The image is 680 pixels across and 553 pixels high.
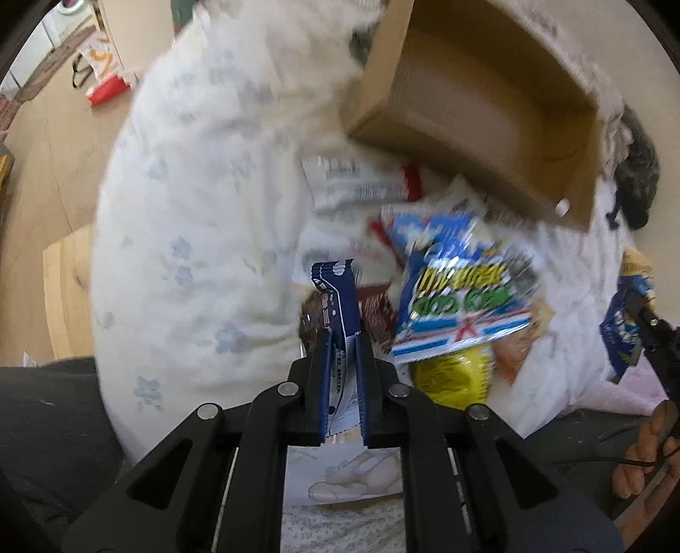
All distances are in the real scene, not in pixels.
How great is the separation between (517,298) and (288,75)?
0.281 m

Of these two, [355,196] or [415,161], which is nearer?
[355,196]

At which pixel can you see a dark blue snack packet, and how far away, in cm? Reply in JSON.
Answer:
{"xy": [338, 298], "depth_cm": 12.6}

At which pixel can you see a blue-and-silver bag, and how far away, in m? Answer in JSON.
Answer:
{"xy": [463, 289], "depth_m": 0.146}

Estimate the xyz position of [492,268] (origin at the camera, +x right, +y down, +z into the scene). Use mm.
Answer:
(97, -3, 149)

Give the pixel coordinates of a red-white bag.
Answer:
[106, 85]

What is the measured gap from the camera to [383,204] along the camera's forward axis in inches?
7.95

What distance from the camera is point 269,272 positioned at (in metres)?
0.174

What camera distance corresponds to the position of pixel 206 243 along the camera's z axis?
164mm

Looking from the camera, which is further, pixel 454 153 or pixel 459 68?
pixel 459 68

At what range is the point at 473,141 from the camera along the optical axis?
0.238m

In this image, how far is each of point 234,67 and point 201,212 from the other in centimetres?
16.5

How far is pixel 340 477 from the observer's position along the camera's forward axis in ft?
0.523

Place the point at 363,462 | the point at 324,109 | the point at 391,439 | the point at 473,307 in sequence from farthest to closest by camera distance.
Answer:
the point at 324,109, the point at 363,462, the point at 473,307, the point at 391,439

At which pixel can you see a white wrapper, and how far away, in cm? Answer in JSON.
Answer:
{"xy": [357, 187], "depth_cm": 19.1}

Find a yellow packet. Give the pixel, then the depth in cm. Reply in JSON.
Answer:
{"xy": [451, 374], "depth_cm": 14.6}

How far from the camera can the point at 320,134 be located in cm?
20.0

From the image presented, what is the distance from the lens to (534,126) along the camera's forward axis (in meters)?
0.252

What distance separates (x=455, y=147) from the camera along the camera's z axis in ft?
0.485

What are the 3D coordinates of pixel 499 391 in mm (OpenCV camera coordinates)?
(162, 122, 214)

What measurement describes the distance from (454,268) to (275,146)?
16.1cm

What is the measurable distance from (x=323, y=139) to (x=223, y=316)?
0.159 meters
